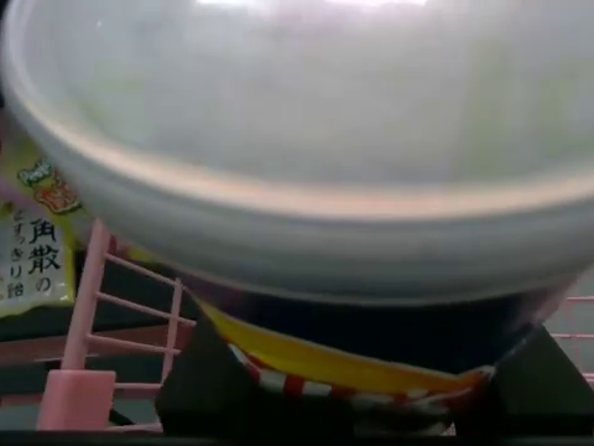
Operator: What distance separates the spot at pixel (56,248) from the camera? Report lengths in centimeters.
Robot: ~49.0 centimeters
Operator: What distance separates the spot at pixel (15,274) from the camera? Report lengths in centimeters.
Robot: ~49.3 centimeters
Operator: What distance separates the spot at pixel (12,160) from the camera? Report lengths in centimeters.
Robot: ~34.0 centimeters
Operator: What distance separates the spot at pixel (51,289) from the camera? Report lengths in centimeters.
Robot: ~47.7 centimeters
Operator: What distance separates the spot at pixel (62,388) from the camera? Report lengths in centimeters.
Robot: ~17.8 centimeters
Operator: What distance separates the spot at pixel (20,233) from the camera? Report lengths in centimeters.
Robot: ~50.6 centimeters
